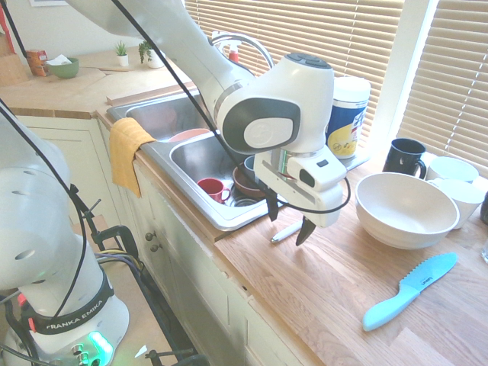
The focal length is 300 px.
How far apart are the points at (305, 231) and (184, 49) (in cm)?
36.4
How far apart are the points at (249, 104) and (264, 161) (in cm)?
20.7
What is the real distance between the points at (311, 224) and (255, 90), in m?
0.272
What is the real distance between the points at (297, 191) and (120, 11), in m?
0.361
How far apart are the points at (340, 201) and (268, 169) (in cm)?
15.1
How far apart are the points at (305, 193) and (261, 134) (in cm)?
15.6
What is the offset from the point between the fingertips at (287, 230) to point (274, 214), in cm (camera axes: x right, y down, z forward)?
-2.6, -3.2, 1.4
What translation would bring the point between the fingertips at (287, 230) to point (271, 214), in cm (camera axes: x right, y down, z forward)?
-3.3, -3.2, 1.1
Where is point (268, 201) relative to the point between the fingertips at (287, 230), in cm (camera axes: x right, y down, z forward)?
-3.8, -6.1, 0.0
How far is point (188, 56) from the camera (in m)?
0.430
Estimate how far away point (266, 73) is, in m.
0.411
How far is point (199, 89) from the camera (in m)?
0.479
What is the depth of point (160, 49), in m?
0.412
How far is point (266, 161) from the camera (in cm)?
57.4
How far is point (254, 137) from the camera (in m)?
0.402
